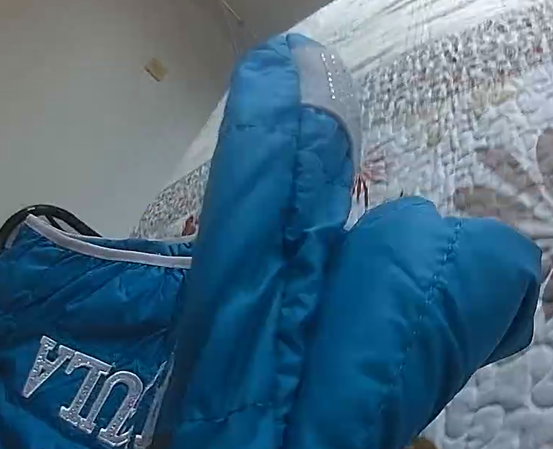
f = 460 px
<question>What's the range from the camera to the spot at pixel (98,54)? In m, please. Leave out the unit.</question>
<answer>1.644</answer>
<question>Is it the spot at pixel (534,425) or the spot at pixel (451,144) that's closer to the camera?</question>
<answer>spot at pixel (534,425)</answer>
<question>Is the spot at pixel (6,77) further back in the scene than the spot at pixel (147,102)? Reply YES or NO.</question>
<answer>NO.</answer>
